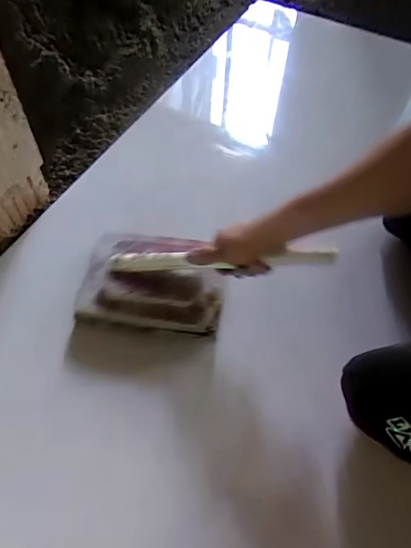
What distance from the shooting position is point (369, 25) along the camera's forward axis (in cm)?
114.2

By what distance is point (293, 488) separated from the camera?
58.1 cm

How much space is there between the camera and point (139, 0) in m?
1.022

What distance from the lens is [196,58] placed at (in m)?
1.069

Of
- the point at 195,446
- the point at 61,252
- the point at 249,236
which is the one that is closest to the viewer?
the point at 249,236

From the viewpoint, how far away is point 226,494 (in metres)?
0.574

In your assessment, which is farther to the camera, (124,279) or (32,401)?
(32,401)

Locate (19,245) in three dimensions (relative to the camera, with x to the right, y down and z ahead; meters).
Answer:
(-0.338, -0.051, 0.760)

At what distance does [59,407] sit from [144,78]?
0.769 meters

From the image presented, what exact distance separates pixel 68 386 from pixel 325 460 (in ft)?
1.561

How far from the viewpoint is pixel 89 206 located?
847 mm

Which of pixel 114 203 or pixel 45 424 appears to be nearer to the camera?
pixel 45 424

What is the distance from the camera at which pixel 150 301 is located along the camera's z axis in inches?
24.26

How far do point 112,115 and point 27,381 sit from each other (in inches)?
22.88

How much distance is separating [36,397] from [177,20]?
102.1 centimetres

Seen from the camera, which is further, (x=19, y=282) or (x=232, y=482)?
(x=19, y=282)

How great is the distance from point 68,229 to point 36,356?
9.89 inches

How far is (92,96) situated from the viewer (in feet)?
2.976

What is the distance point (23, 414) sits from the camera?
736 mm

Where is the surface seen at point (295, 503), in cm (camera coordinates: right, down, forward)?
(12.3, 31.4, 57.4)

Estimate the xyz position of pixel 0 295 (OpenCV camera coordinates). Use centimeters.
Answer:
(-36.9, 3.9, 75.6)

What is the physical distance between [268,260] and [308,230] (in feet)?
0.225

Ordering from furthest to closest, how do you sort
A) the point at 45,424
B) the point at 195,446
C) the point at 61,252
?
the point at 61,252 > the point at 45,424 > the point at 195,446
